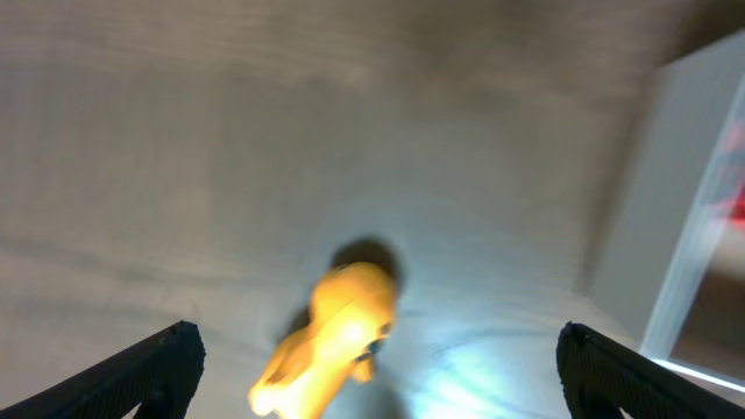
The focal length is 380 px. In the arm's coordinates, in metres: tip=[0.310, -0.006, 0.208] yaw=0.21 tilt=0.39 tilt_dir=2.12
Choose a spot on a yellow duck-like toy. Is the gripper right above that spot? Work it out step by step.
Yellow duck-like toy: pixel (324, 354)
Where the gripper would land: (411, 227)
Error right in the picture ≈ -0.058 m
Error up in the picture ≈ -0.085 m
Picture right, in the arm's axes = (cos(yaw), sin(yaw)) = (cos(0.21), sin(0.21)) = (0.978, 0.208)
Picture up, in the arm's axes = (-sin(yaw), cos(yaw)) = (-0.208, 0.978)
Move = error right · picture right + error up · picture up = -0.058 · (0.978, 0.208) + (-0.085) · (-0.208, 0.978) = (-0.039, -0.095) m
New position = tip + move = (0.310, -0.006) + (-0.039, -0.095) = (0.271, -0.101) m
Length of the move = √((-0.039)² + (-0.095)²) = 0.103 m
Lined up (within 0.02 m)? 0.103 ≥ 0.02, so no
